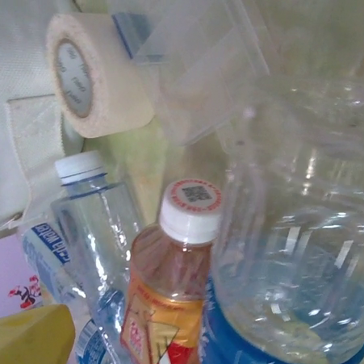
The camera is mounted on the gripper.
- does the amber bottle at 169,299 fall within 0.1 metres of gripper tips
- yes
